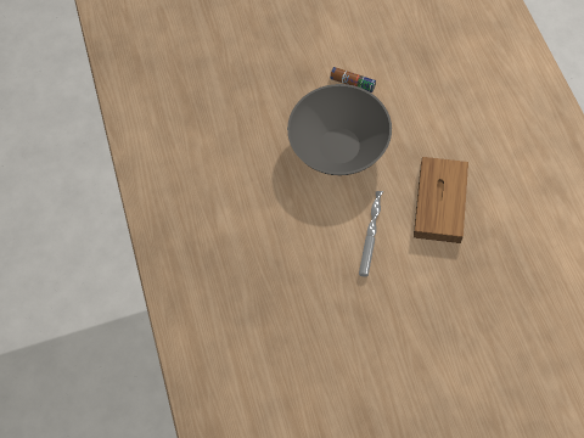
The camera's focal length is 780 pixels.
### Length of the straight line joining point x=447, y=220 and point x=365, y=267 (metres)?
0.095 m

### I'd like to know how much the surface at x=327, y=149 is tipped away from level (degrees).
1°

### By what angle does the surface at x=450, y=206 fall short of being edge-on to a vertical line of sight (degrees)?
90°

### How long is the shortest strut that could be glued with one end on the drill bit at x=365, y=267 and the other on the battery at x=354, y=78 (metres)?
0.121 m

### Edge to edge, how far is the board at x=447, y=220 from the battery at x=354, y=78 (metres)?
0.101 m

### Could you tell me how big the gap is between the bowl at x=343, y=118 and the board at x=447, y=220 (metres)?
0.040 m

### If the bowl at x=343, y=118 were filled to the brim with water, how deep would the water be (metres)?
0.037 m

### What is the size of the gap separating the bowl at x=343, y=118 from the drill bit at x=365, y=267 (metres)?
0.029 m

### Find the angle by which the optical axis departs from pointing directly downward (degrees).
24°

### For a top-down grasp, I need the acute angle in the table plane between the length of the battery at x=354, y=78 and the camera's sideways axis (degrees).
23°

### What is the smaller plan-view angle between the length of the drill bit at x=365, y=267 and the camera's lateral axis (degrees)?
78°

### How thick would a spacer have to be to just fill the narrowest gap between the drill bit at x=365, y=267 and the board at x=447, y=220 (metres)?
0.036 m

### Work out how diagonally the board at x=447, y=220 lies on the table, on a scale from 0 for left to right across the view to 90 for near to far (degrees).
81°

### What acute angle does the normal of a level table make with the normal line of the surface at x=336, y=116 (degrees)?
43°

